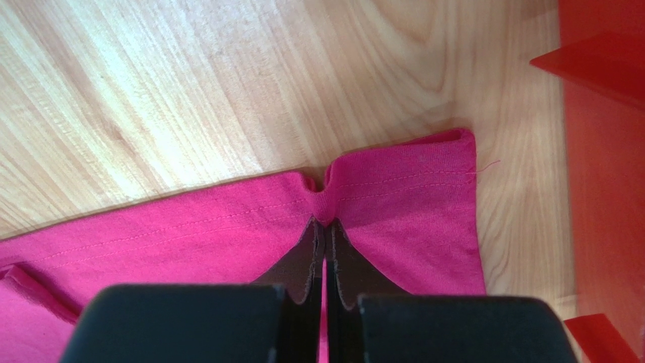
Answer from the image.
The z-distance from the camera to the surface at (x=124, y=113) is thirteen centimetres.
Looking through the camera, the surface at (x=108, y=255) is about sixteen centimetres away.
Relative to the camera, the surface at (x=567, y=97) sits at a depth of twelve centimetres.
Looking through the camera, the surface at (x=266, y=163) is about fourteen centimetres away.
The distance from the camera to the surface at (x=125, y=163) is fourteen centimetres.
The range from the camera to the surface at (x=162, y=88) is twelve centimetres.
